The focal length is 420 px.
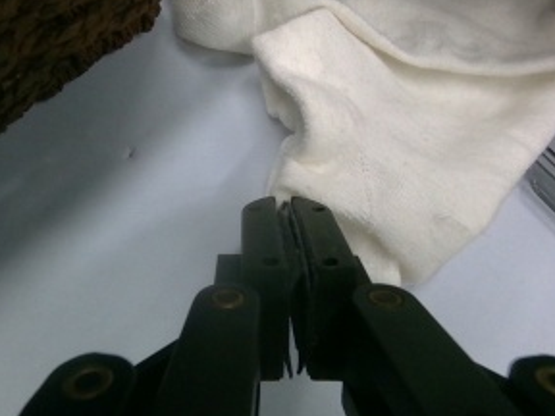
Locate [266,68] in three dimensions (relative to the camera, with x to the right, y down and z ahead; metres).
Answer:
(-0.003, -0.033, 0.099)

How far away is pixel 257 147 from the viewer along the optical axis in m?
0.123

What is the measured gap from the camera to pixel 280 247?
7.6 centimetres

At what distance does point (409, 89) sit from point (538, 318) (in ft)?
0.269

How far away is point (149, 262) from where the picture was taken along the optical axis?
106 mm

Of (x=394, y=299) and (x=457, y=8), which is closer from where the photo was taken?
(x=394, y=299)

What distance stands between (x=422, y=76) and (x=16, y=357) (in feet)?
0.409

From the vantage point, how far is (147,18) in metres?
0.115

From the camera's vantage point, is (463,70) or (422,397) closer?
(422,397)

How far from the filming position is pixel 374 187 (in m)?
0.097

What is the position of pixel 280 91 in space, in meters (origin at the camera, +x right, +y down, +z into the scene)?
(0.000, -0.029, 0.103)

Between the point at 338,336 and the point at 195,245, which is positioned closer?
the point at 338,336

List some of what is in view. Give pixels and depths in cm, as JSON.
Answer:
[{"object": "cream cloth", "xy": [413, 120], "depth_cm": 10.9}]

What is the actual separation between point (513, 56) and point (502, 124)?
0.022 m

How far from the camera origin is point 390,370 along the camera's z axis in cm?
5.6

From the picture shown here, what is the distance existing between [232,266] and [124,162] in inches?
2.10

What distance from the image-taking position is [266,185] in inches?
4.74

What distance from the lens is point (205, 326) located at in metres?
0.060
